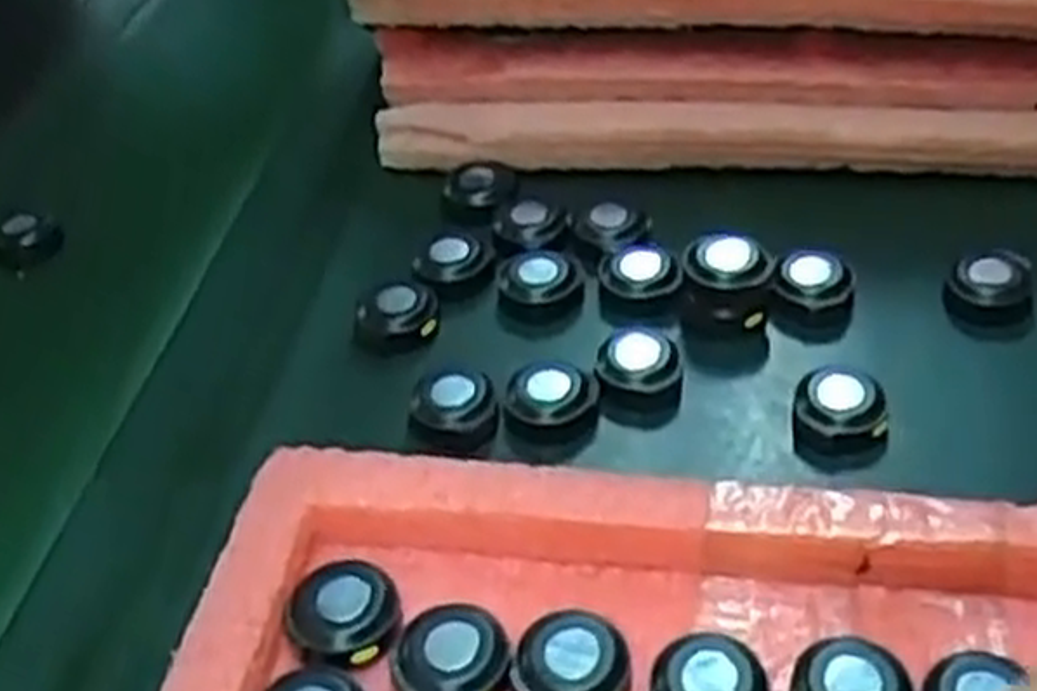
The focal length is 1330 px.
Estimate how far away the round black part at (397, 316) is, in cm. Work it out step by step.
Edge pixels: (354, 316), (439, 316)
True size ≈ 3.0 cm
Size in pixels = 439 − 354 = 85 px
Depth = focal length × true size / size in pixels = 1330 × 3.0 / 85 = 46.9 cm
